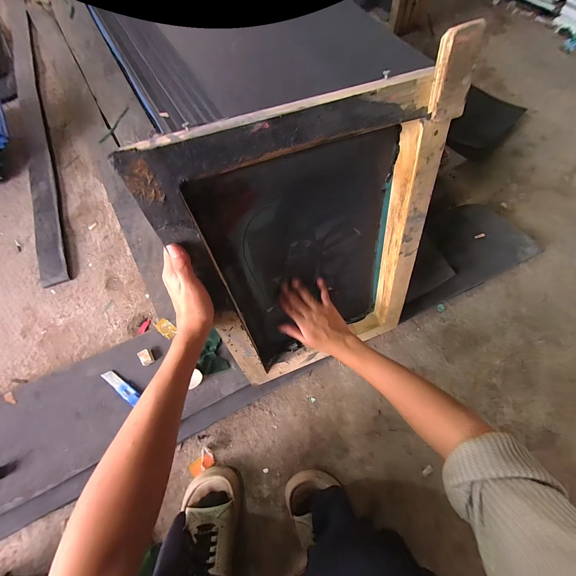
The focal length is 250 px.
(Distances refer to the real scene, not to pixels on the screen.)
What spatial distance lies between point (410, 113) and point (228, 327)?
0.321 metres

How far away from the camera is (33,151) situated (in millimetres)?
753

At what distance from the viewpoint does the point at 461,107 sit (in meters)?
0.239

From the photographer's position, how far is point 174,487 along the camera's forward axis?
1.591 feet

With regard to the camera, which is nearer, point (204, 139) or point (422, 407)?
point (204, 139)

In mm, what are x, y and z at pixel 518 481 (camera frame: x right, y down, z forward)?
(201, 169, 217)

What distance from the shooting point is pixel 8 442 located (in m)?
0.451

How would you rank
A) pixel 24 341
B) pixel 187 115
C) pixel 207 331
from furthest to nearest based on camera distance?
pixel 24 341 > pixel 187 115 > pixel 207 331

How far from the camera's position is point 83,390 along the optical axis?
47.9 cm

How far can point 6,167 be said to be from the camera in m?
0.723

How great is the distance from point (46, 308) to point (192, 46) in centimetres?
64.2

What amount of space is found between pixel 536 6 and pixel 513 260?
1326mm

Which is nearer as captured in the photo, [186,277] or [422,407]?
[186,277]

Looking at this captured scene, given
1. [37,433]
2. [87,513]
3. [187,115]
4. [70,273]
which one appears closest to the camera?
[87,513]

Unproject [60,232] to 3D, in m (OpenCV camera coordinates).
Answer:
(-0.601, -0.145, 0.658)

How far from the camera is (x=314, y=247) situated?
36.2 centimetres

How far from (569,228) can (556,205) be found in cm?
8.2

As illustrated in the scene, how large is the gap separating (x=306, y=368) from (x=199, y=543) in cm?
33.0

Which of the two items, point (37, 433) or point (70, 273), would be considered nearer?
point (37, 433)

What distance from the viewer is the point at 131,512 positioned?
205mm

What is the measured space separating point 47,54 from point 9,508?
4.611 feet

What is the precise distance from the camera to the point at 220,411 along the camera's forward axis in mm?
484

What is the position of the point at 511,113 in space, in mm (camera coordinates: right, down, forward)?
(715, -559, 799)
